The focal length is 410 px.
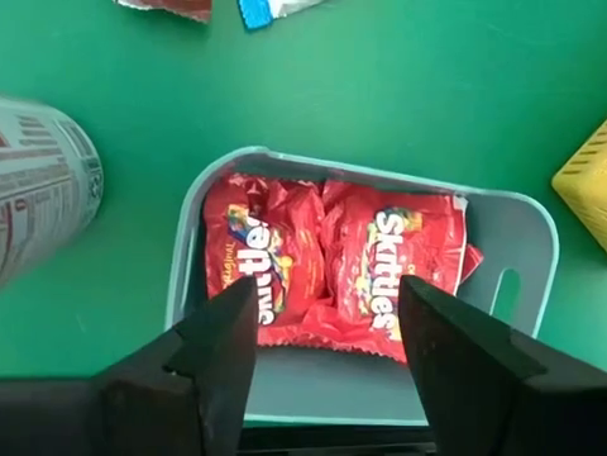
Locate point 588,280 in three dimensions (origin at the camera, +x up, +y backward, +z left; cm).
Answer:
(-3.2, -25.6, -17.5)

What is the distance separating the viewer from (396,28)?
0.200 m

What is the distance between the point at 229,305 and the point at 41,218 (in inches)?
2.79

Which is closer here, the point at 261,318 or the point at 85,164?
the point at 85,164

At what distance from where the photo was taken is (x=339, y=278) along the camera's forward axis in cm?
18.5

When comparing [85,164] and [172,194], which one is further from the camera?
[172,194]

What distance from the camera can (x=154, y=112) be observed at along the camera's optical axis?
0.185 metres

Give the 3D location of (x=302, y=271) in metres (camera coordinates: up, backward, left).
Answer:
(-0.019, -0.178, 0.000)

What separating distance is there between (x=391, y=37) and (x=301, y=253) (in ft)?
0.378

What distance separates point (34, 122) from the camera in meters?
0.129

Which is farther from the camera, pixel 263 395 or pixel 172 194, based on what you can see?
pixel 172 194

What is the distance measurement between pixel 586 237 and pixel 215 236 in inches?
8.69

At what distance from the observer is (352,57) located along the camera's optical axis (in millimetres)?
198

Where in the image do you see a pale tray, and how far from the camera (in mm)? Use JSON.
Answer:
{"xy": [521, 253], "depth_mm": 188}

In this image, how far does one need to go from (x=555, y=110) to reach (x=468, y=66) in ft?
0.193

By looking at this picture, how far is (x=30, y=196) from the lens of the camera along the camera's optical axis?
107 mm

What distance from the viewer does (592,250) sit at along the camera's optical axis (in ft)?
0.825

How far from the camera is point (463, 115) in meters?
0.216
